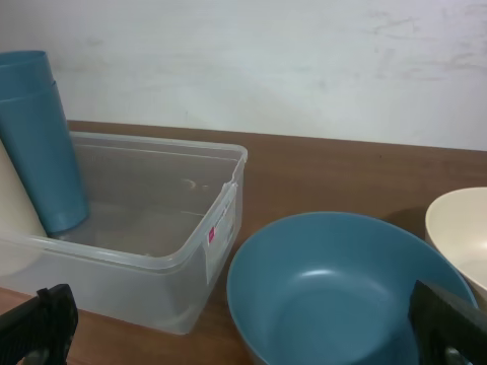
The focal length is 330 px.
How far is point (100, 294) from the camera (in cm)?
26.9
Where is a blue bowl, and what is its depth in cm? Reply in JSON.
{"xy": [329, 268], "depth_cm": 31.2}
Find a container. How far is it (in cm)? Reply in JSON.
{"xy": [139, 268], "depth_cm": 22.5}
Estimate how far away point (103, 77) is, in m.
0.691
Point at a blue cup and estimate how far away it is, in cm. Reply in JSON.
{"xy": [8, 75], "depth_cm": 30.0}
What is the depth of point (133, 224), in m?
0.413
